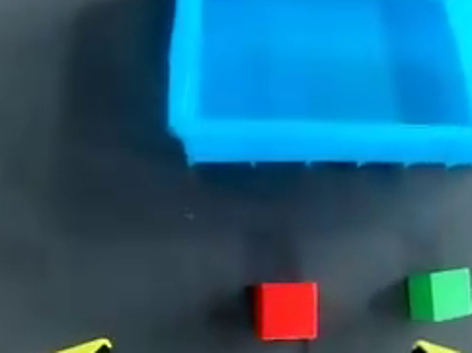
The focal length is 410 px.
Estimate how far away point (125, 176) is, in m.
0.244
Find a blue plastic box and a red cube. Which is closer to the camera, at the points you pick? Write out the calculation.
Blue plastic box: pixel (344, 38), depth ~ 27.8 cm
Red cube: pixel (287, 314), depth ~ 20.9 cm
Depths: 20.9 < 27.8
Answer: red cube
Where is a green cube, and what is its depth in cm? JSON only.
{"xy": [439, 295], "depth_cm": 21.9}
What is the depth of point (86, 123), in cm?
24.8
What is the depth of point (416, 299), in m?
0.237
